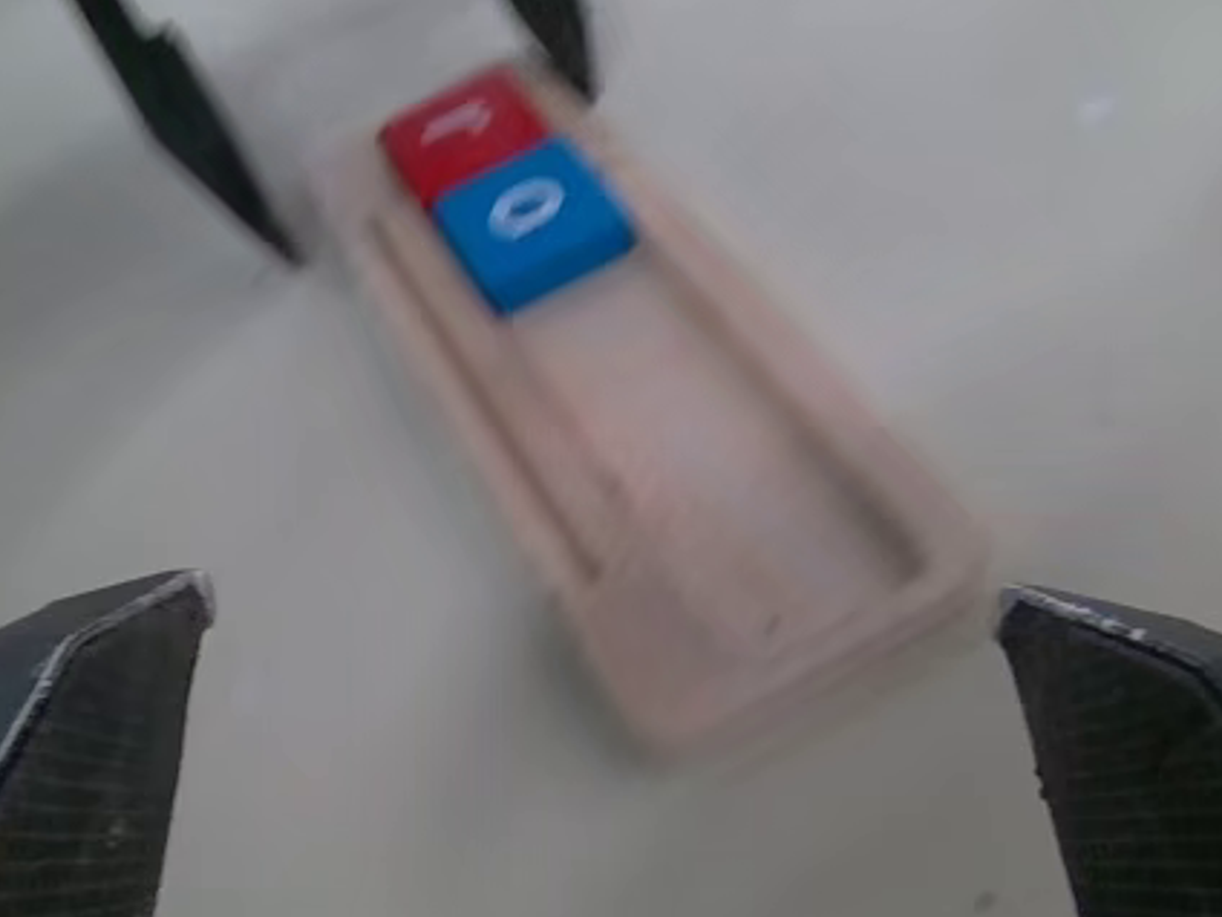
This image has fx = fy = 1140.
the on-screen vertical direction for getting the blue block located at <528, 226> to the wooden tray located at <733, 537> is down
In this photo, the way the red block located at <476, 125> must go, left or right, to reach the wooden tray located at <733, 537> is right.
To place the blue block located at <528, 226> at the wooden tray located at <733, 537>, the robot would have to move it horizontally to the right in the image.
